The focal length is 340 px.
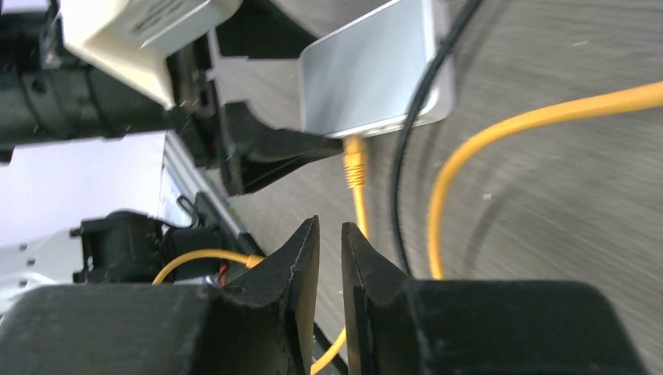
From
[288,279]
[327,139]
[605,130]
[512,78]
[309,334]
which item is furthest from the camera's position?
[327,139]

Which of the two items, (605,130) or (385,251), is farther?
(385,251)

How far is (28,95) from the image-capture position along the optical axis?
14.5cm

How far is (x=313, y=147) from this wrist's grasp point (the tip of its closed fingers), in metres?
0.069

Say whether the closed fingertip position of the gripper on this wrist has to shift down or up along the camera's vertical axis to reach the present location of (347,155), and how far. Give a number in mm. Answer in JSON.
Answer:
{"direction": "up", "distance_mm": 38}

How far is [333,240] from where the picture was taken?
0.897 ft

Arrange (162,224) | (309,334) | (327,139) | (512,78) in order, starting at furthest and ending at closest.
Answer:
(162,224)
(327,139)
(512,78)
(309,334)

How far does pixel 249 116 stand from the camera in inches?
5.73

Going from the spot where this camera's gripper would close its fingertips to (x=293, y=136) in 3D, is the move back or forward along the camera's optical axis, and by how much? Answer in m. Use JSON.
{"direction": "forward", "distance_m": 0.041}

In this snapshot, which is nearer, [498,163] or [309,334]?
[309,334]

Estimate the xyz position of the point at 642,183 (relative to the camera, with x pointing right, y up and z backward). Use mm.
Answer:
(120, 2, -130)

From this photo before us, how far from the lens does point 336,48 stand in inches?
8.56

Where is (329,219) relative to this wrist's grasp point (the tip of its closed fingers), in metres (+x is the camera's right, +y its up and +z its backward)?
(0.000, -0.008, -0.127)

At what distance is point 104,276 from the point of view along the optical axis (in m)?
0.313

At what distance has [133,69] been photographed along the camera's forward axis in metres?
0.111

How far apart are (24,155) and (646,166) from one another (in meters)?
0.719

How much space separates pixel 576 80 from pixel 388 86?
88 millimetres

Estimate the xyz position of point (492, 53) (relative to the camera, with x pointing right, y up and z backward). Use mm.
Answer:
(81, 69, -172)

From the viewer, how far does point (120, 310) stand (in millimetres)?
32

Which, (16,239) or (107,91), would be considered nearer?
(107,91)

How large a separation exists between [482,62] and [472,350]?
17.9 centimetres

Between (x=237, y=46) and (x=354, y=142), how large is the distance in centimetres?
10.3

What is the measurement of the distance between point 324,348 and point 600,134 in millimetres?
247

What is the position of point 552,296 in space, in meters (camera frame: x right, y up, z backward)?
(0.021, -0.011, -0.033)

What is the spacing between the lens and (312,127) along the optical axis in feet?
0.770

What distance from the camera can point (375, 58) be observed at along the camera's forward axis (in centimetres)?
19.5

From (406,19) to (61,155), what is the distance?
2.012 feet
